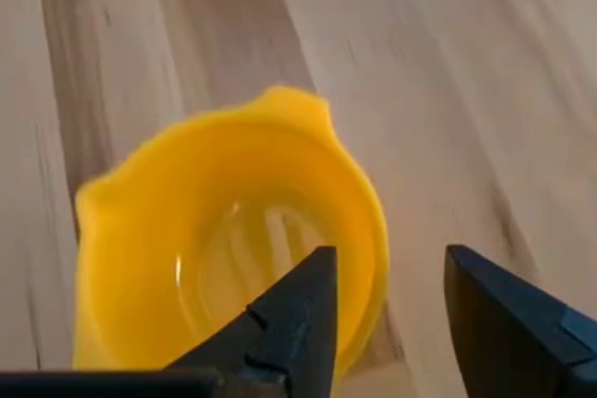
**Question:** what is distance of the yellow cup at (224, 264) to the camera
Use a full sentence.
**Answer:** By my estimate, the yellow cup at (224, 264) is 5.9 in from the camera.

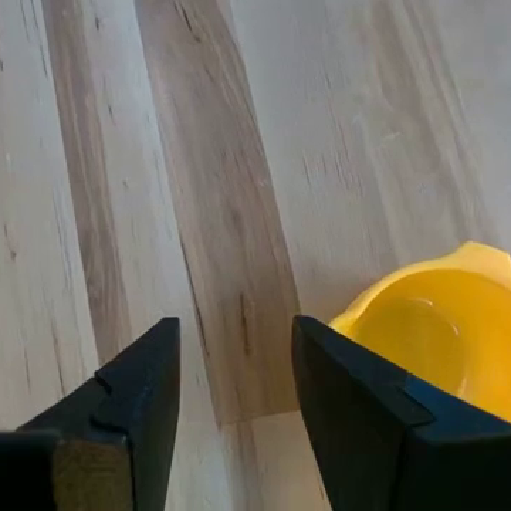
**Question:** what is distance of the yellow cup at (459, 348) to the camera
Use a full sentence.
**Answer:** By my estimate, the yellow cup at (459, 348) is 7.3 in from the camera.

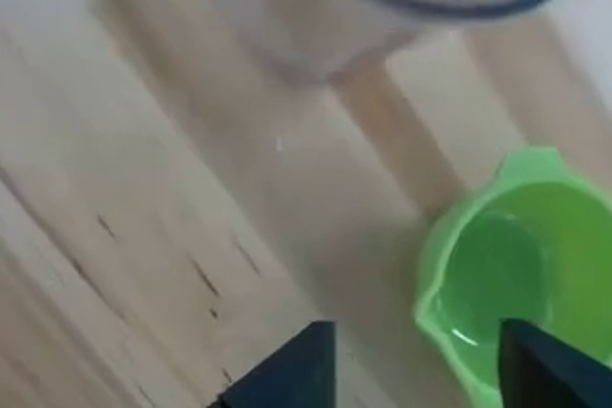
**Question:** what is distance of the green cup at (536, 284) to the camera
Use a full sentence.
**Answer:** By my estimate, the green cup at (536, 284) is 8.2 in from the camera.

